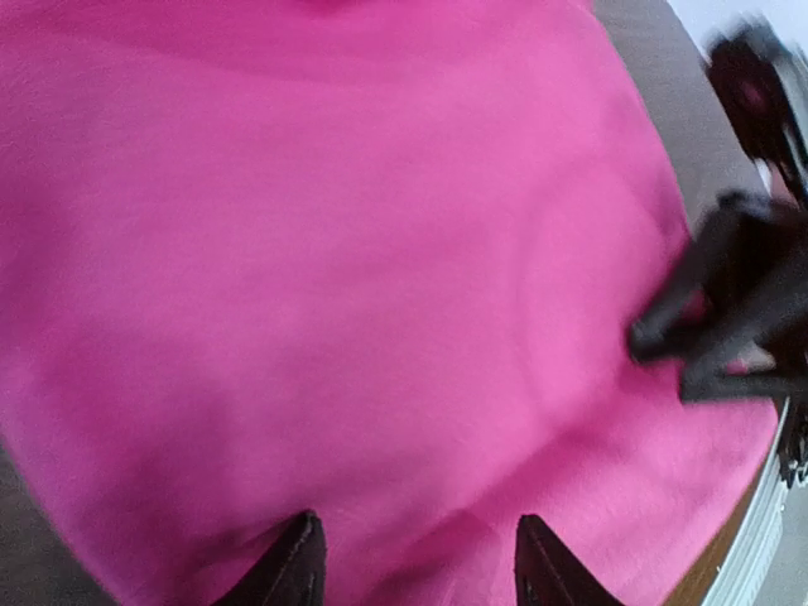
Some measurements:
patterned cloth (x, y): Not visible
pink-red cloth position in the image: (354, 291)
